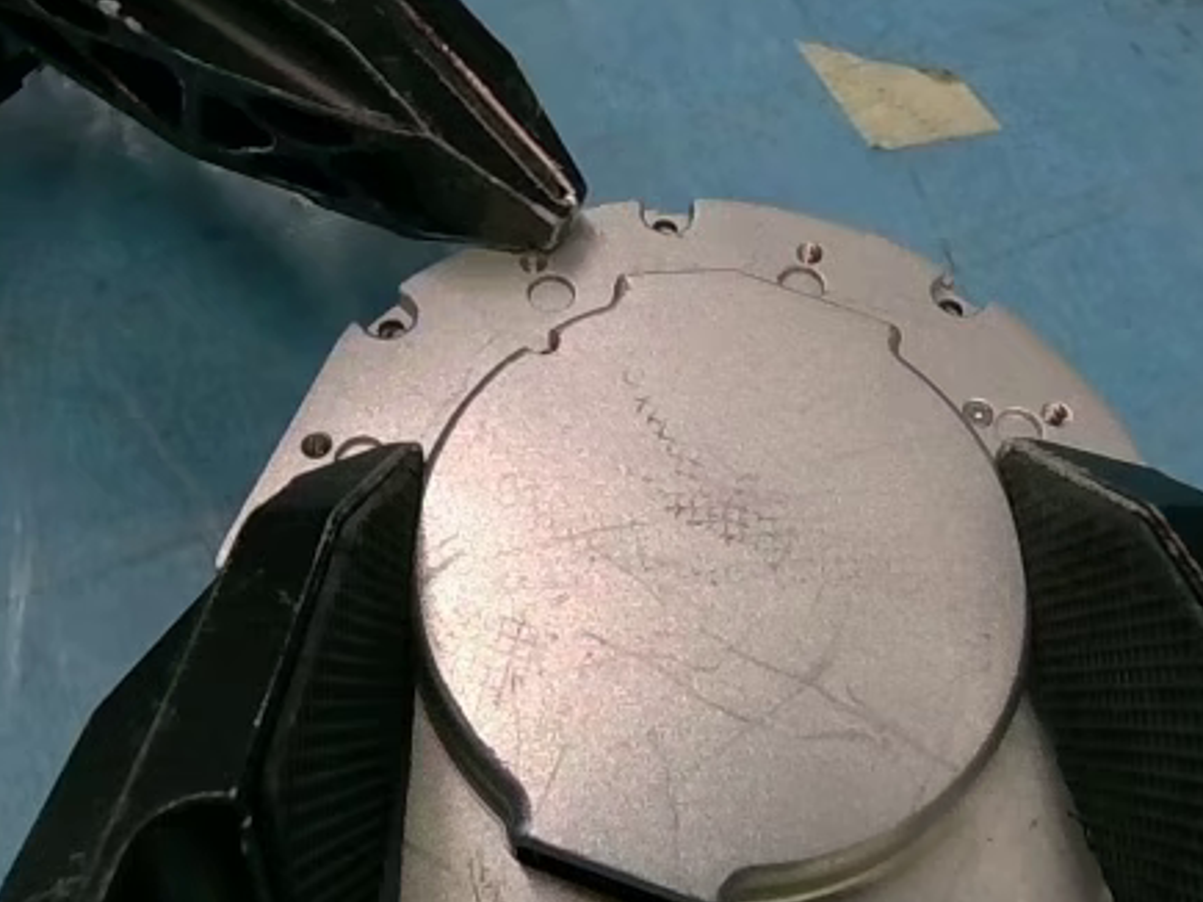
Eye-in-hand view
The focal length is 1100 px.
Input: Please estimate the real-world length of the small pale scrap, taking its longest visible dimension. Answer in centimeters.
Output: 2.9
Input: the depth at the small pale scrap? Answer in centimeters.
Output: 18.8
